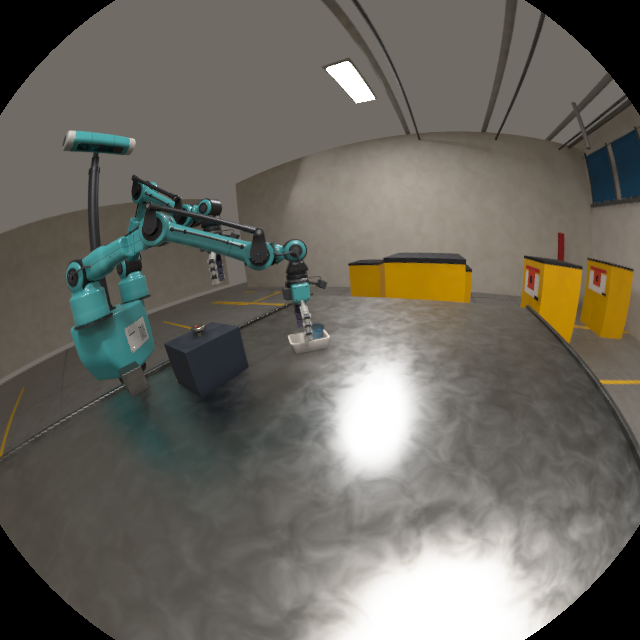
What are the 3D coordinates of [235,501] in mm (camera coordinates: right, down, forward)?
(-124, 266, 245)

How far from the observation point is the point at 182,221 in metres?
0.628

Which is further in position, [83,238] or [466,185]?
[83,238]

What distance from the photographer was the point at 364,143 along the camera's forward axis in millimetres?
4485

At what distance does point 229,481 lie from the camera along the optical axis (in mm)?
280

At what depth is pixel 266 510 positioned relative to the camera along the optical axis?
234mm

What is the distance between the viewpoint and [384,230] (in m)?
5.120

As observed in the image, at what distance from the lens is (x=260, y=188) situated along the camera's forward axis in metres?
6.391

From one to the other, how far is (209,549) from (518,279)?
19.935ft

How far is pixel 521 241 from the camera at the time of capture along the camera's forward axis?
350.7 centimetres

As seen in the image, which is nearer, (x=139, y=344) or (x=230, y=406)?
(x=230, y=406)

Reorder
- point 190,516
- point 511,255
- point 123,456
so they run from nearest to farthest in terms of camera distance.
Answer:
point 190,516 → point 123,456 → point 511,255

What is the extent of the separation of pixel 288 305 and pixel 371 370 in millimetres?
794

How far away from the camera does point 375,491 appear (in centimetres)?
25.3

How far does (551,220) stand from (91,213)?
6824mm

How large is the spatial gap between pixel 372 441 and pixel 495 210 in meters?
5.662

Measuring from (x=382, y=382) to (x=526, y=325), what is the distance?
72.4 centimetres

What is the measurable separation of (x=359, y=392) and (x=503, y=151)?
242.07 inches

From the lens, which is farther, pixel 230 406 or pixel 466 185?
pixel 466 185

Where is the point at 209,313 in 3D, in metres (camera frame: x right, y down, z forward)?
(-2.595, -0.153, 4.953)

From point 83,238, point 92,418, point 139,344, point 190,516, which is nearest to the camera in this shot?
point 190,516

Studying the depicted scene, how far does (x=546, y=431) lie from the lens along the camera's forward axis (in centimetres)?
24.0

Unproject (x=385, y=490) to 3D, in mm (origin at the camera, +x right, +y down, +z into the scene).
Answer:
(92, 241, 252)
